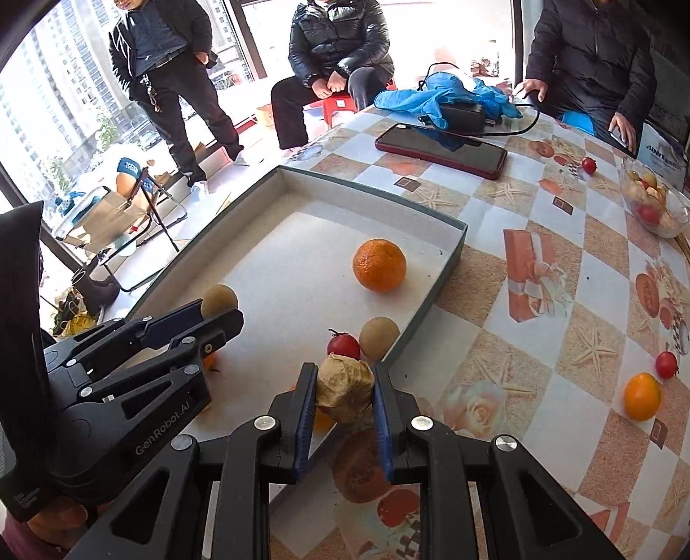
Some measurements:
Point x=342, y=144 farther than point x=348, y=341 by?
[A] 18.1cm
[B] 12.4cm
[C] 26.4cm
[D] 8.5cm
[A] 18.1cm

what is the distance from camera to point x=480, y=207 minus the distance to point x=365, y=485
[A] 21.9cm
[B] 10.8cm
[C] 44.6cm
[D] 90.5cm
[B] 10.8cm

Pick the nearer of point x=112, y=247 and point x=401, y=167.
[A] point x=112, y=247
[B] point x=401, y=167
[B] point x=401, y=167

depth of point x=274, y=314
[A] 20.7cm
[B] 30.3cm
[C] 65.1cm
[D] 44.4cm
[A] 20.7cm

